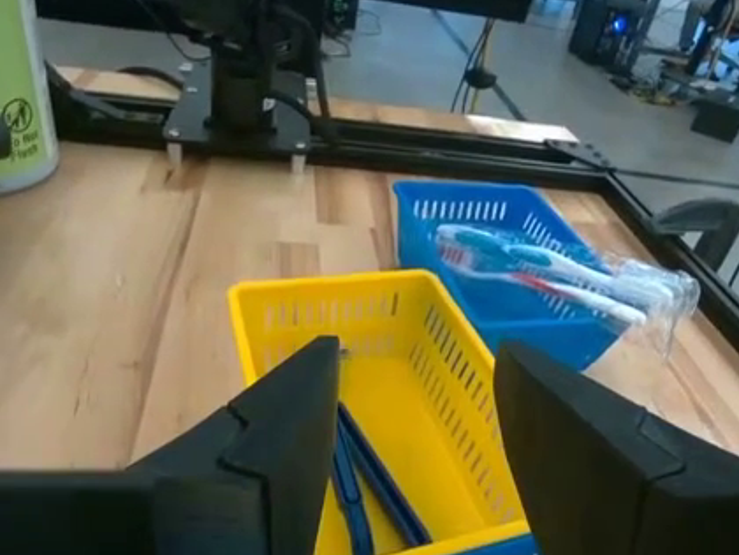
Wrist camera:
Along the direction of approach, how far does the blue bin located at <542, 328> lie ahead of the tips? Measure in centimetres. about 17.4 cm
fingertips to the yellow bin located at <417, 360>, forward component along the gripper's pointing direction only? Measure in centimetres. about 18.3 cm
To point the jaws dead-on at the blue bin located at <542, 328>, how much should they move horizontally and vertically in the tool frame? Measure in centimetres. 7.8 cm right and 8.4 cm down
